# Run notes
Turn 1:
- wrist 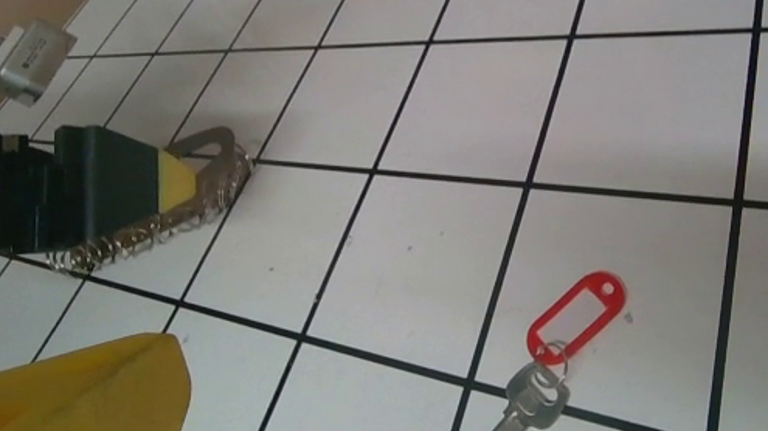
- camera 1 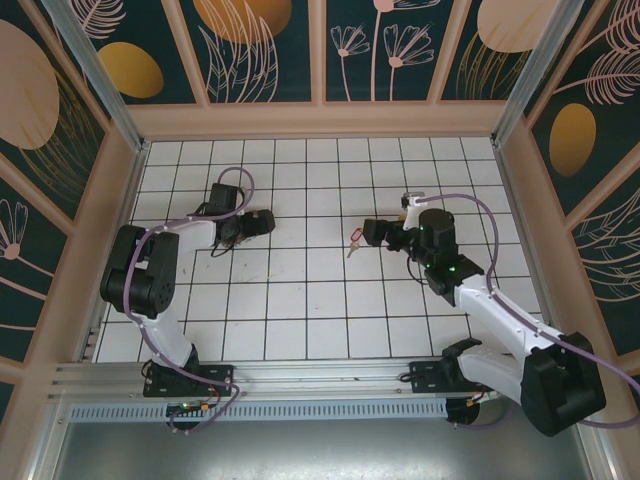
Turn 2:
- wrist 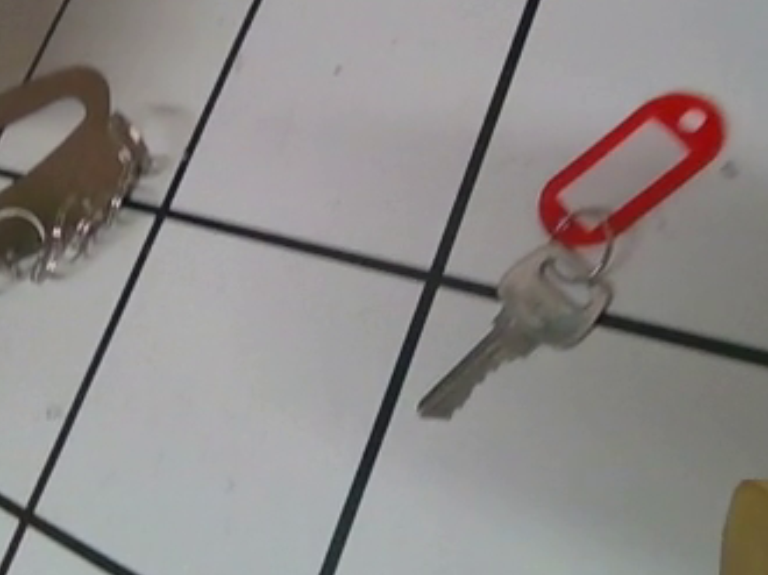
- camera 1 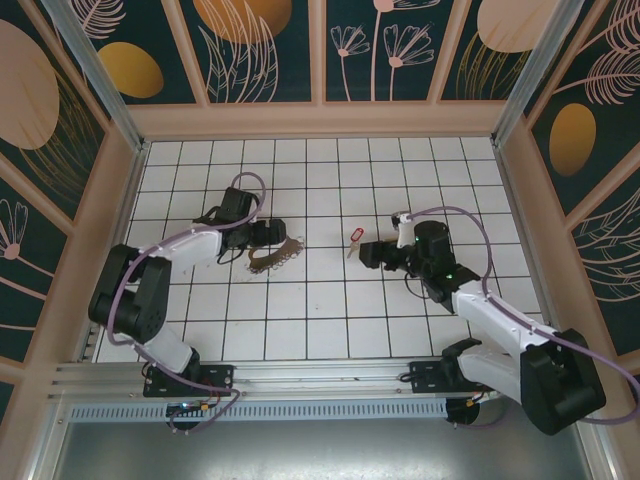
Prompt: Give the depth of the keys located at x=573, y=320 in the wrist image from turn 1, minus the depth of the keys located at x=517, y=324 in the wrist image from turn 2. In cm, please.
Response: 4.5 cm.

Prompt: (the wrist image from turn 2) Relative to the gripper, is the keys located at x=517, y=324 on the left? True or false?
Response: False.

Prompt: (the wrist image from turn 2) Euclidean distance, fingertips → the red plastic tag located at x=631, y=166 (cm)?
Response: About 15.7 cm.

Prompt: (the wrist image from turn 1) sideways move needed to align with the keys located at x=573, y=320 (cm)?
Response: Right 4.2 cm.

